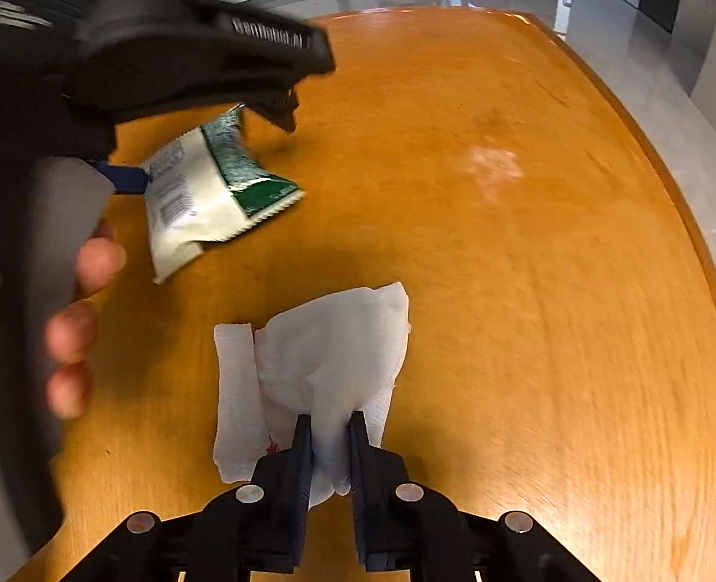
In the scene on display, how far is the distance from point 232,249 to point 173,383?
73mm

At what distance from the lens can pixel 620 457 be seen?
10.3 cm

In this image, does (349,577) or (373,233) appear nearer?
(349,577)

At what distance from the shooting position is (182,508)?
121 millimetres

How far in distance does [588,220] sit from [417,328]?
0.353 ft

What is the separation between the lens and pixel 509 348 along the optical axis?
131 mm

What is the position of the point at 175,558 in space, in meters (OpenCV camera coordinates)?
(-0.038, 0.055, 0.052)

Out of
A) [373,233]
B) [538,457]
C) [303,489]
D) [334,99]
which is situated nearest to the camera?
[303,489]

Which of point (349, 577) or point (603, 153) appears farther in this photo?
point (603, 153)

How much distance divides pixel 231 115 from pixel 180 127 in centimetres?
7.5

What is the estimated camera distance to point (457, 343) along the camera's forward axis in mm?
136

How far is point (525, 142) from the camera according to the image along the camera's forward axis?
0.18 meters

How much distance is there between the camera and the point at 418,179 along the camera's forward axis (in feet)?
0.58

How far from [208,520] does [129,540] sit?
0.02 meters

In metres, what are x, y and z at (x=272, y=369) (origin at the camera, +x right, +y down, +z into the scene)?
(-0.033, 0.030, 0.131)

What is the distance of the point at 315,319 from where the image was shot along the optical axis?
0.441ft

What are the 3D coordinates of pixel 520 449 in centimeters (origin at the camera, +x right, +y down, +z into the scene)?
(6.2, 5.7, 11.4)

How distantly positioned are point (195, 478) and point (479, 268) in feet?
0.50

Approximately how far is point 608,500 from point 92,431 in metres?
0.25

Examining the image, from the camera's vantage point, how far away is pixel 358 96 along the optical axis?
0.717ft

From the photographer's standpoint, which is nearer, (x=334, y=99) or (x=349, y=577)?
(x=349, y=577)

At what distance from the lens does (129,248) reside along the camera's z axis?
19.3cm

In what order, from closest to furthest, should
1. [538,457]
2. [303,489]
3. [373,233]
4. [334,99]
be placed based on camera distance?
[303,489]
[538,457]
[373,233]
[334,99]
